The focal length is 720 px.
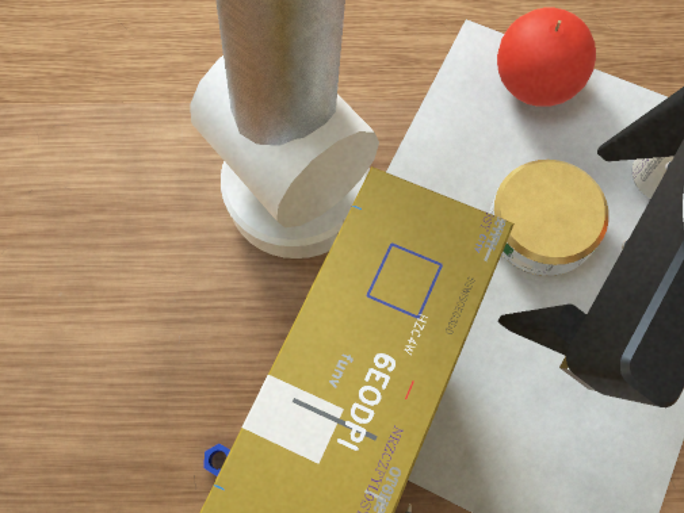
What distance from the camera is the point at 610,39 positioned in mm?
1652

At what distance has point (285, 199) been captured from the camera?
45.0cm

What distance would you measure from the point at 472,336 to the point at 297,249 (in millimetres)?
146

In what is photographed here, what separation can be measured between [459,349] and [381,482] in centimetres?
5.0

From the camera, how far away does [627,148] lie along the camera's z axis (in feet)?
1.012

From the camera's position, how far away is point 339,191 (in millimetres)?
501

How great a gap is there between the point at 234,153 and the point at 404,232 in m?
0.232

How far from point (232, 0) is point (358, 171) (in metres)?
0.176

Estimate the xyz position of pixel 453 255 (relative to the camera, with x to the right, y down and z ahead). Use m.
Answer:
(0.039, 0.000, 0.252)

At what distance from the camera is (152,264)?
0.567 meters

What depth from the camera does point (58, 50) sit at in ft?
5.592

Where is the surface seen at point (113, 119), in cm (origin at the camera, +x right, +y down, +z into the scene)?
(-19.2, -11.5, 61.2)

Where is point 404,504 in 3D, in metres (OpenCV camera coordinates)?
(0.043, 0.172, 0.500)

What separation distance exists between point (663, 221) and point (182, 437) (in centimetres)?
39.0

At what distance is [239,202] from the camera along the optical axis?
542mm

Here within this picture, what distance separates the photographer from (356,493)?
22.7cm

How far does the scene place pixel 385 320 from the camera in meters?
0.245
